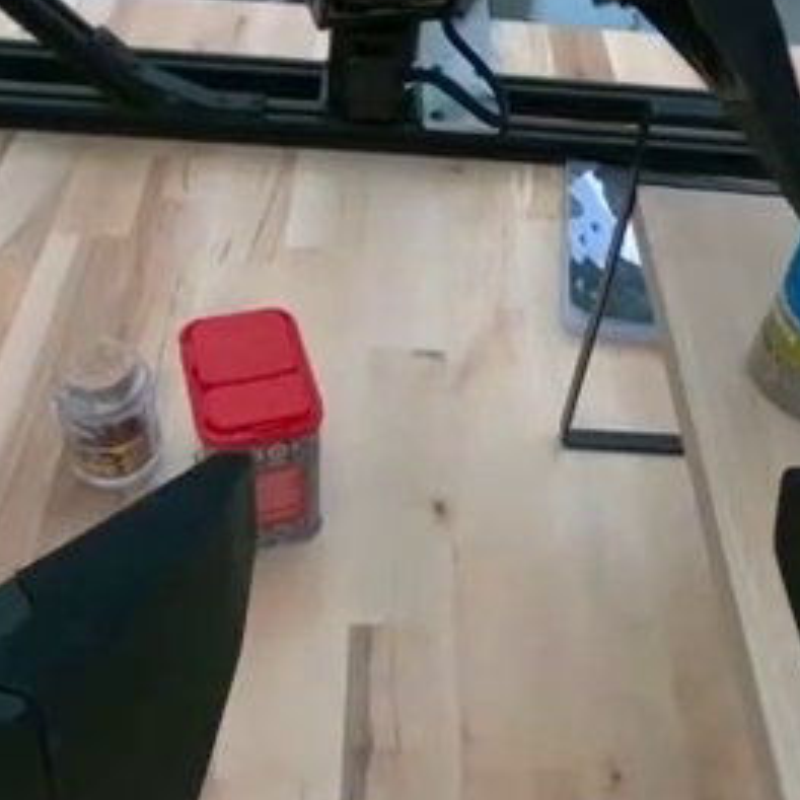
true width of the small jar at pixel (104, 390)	4 cm.
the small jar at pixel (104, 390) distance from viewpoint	40 cm.
